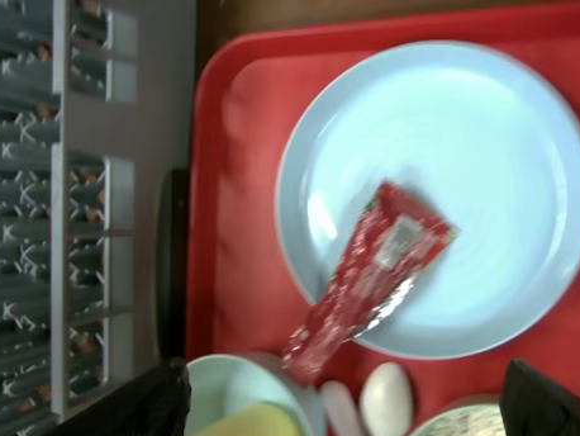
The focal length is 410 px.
Query: what correction lines the end effector up with the plate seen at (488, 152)? horizontal and vertical
I need it in m.
Result: 0.084 m to the right, then 0.010 m up
Query: Give the straight-line distance between the red wrapper and the tool tip. I need it in m.
Result: 0.156 m
Query: Give the along-axis distance from the fingertip plane to the plate. I need it in m.
Result: 0.168 m
